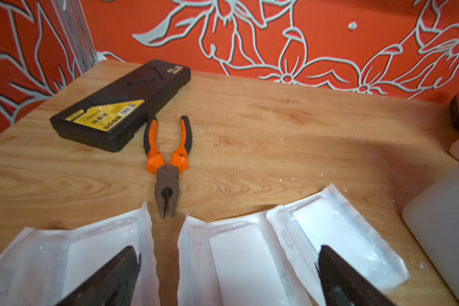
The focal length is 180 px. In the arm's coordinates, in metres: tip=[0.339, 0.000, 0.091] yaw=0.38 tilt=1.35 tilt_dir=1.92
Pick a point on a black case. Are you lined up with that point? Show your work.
Black case: pixel (120, 106)
Where the gripper would land if lowered vertically: (219, 291)
Error right in the picture ≈ -0.153 m
Error up in the picture ≈ 0.200 m
Picture right, in the arm's axes = (cos(yaw), sin(yaw)) = (cos(0.38), sin(0.38)) = (0.929, 0.371)
Picture up, in the arm's axes = (-sin(yaw), cos(yaw)) = (-0.371, 0.929)
Move = error right × picture right + error up × picture up = -0.153 × (0.929, 0.371) + 0.200 × (-0.371, 0.929) = (-0.216, 0.129) m
Target = tip + move = (0.339, 0.000) + (-0.216, 0.129) = (0.123, 0.129) m
Length of the move = √((-0.216)² + 0.129²) = 0.252 m
Lined up (within 0.02 m)? 0.252 ≥ 0.02, so no
